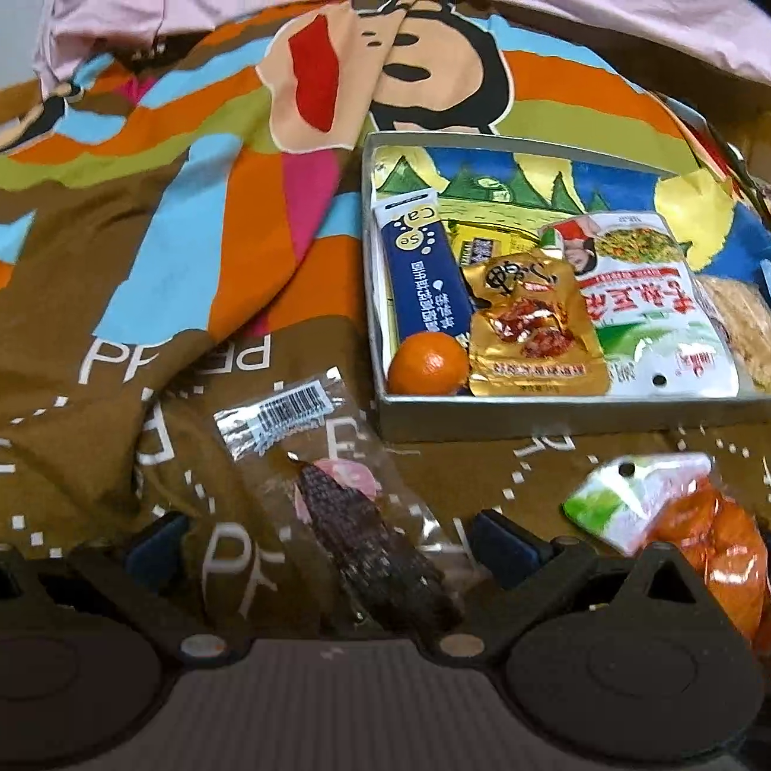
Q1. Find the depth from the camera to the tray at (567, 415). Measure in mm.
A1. 158mm.

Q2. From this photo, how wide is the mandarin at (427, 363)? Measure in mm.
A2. 30mm.

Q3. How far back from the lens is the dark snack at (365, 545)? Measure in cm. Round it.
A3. 13cm.

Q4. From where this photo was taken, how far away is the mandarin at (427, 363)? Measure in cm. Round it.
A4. 16cm.

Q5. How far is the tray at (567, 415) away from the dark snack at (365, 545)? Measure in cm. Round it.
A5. 10cm.

